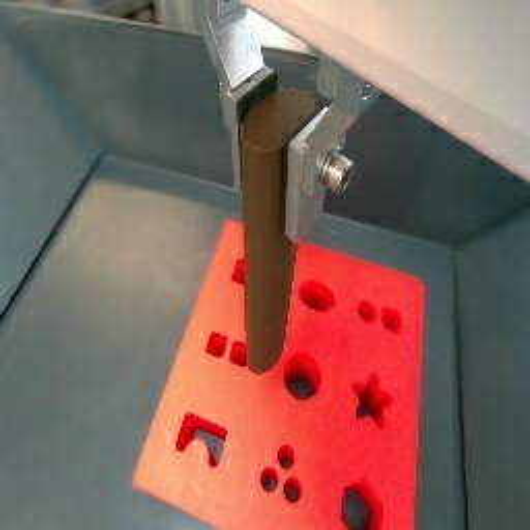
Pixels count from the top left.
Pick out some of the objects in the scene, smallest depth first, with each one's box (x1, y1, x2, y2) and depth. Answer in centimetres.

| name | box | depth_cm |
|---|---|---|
| red shape sorter board | [132, 222, 422, 530] | 28.6 |
| gray bin | [0, 6, 530, 530] | 48.2 |

